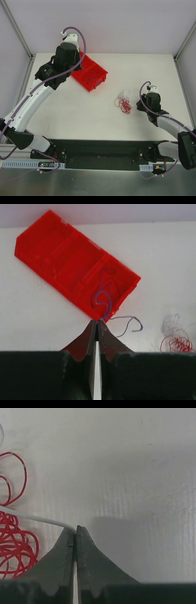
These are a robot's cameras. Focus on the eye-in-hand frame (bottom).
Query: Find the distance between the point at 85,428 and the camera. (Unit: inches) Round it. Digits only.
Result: 7
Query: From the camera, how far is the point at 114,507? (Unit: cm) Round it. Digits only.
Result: 18
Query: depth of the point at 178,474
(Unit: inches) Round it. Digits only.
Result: 7
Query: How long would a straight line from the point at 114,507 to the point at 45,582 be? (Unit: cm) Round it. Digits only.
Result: 11
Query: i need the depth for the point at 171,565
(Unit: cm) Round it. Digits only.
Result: 17
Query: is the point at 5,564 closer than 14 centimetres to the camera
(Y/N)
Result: N
